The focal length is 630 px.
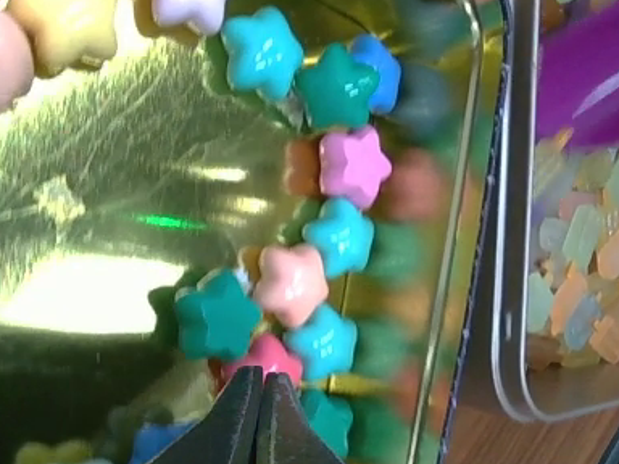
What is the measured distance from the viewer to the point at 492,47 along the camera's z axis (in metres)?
0.170

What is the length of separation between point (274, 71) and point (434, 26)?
1.93 inches

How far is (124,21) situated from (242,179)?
0.163 feet

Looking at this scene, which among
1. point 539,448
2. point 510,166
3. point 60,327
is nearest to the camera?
point 60,327

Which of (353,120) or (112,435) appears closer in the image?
(112,435)

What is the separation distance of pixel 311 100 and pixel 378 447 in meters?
0.099

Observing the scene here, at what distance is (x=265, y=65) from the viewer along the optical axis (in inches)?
6.55

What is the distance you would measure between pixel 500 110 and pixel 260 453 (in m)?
0.114

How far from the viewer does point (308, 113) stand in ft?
0.600

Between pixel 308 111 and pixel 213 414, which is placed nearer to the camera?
pixel 213 414

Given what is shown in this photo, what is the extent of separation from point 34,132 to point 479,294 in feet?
0.394

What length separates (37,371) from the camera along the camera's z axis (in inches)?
5.59

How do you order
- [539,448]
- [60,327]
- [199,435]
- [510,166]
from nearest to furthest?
[199,435] < [60,327] < [510,166] < [539,448]

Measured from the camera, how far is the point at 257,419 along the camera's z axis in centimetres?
10.7

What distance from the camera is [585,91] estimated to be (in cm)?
23.9

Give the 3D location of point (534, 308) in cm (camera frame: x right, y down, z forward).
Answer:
(9.4, 3.2, 26.2)

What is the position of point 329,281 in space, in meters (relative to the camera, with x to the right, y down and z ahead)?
(0.006, 0.015, 0.192)

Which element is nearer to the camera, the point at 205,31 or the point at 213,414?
the point at 213,414

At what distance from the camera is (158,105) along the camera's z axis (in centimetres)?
16.2

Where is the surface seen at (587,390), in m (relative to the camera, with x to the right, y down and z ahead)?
(0.101, 0.058, 0.226)

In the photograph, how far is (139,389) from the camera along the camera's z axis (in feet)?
0.515

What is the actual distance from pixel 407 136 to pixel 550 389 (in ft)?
0.357

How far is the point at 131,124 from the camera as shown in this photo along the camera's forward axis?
0.158 metres
